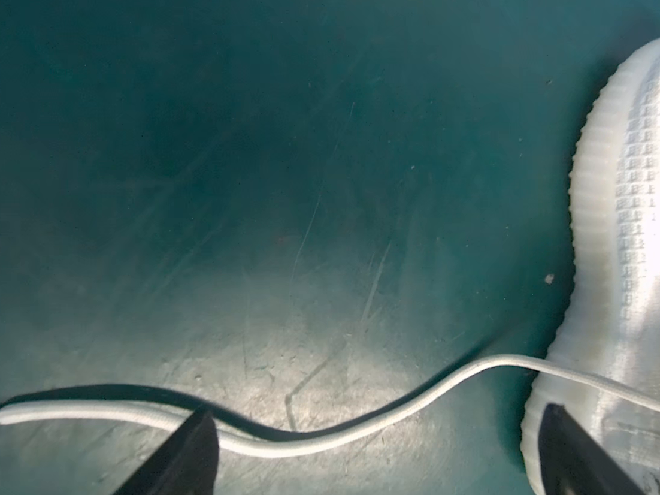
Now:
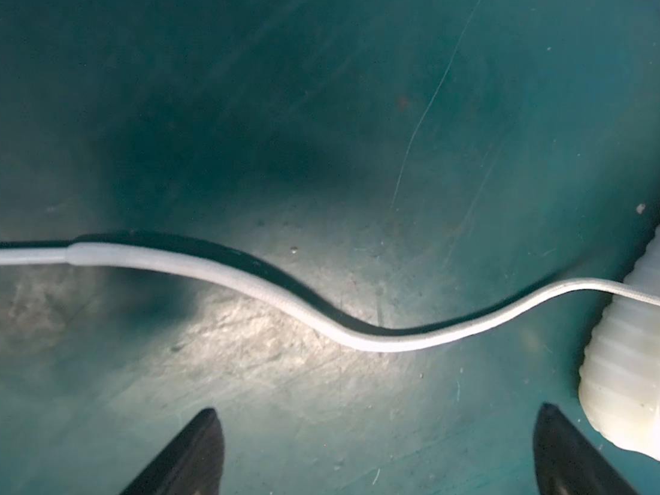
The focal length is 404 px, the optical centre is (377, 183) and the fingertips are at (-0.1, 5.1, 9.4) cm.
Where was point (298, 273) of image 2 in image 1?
[206, 396]
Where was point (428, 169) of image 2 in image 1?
[315, 286]
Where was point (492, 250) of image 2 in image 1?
[396, 344]
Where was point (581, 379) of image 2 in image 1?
[522, 454]
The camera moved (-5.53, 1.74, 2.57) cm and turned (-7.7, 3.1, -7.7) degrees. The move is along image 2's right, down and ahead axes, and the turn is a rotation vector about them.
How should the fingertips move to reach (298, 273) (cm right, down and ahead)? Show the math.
Same point in image 1: (206, 396)
Lens distortion: small
Without the rotation = (206, 396) rotated by (7.7, -3.1, 7.7) degrees = (167, 311)
Disparity in x = 167 - 298 = -131 px
Pixels from centre = 167 - 377 = -210 px
Depth = (focal length × move right - pixels from centre × move ahead) / disparity = (404 × (-5.53) - (-210) × 2.57) / (-131) = (-2234.12 - (-539.7)) / (-131) = -1694.42 / (-131) = 12.9 cm
Right of the camera ≈ -2.5 cm
Down from the camera ≈ 2.7 cm
Offset = (right, down, depth) - fingertips = (-2.5, 2.7, 12.9) - (-0.1, 5.1, 9.4) = (-2.4, -2.4, 3.5) cm
Between the fingers? no
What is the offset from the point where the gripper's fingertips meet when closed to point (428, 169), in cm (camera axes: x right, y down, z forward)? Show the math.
Same point in image 1: (315, 286)
Lens distortion: small
Without the rotation = (315, 286) rotated by (7.7, -3.1, 7.7) degrees = (285, 220)
Disparity in x = 285 - 428 = -143 px
Pixels from centre = 285 - 377 = -92 px
Depth = (focal length × move right - pixels from centre × move ahead) / disparity = (404 × (-5.53) - (-92) × 2.57) / (-143) = (-2234.12 - (-236.44)) / (-143) = -1997.68 / (-143) = 14.0 cm
Right of the camera = (x - centre x) × depth / focal length = (428 - 377) × 14.0 / 404 = 1.8 cm
Down from the camera = (y - centre y) × depth / focal length = (169 - 183) × 14.0 / 404 = -0.5 cm
Offset = (right, down, depth) - fingertips = (1.8, -0.5, 14.0) - (-0.1, 5.1, 9.4) = (1.9, -5.6, 4.6) cm
Between the fingers? no
